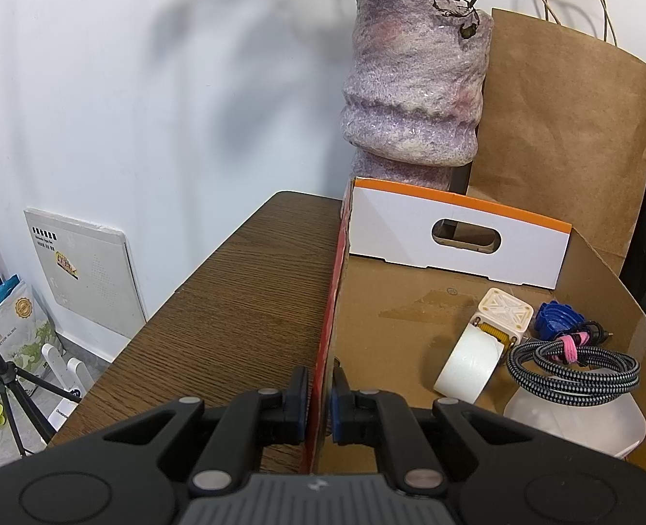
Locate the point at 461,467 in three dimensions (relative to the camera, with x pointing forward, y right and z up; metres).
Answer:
(0.064, 0.030, -0.043)

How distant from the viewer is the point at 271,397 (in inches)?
3.95

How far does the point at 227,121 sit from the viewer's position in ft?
1.524

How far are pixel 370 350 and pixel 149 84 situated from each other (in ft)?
1.640

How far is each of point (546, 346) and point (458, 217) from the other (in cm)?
14.3

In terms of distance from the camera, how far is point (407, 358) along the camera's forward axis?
0.770 feet

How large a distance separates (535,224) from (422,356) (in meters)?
0.176

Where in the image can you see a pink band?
[570,348]

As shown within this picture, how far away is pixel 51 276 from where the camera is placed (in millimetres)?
814

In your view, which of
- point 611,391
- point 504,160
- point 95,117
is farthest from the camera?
point 95,117

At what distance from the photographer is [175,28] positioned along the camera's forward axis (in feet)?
1.326

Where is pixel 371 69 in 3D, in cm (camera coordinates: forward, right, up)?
(27.1, 4.0, 16.2)

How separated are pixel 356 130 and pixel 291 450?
0.831ft

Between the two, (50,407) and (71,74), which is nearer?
(71,74)

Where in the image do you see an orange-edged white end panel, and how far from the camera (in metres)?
[457,239], 0.342 metres

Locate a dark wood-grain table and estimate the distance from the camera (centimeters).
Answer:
(244, 302), 27.3 centimeters

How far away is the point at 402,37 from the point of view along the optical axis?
0.239 m

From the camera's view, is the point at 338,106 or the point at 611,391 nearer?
the point at 611,391

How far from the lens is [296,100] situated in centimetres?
42.5

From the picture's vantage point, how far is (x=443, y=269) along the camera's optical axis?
1.069 feet
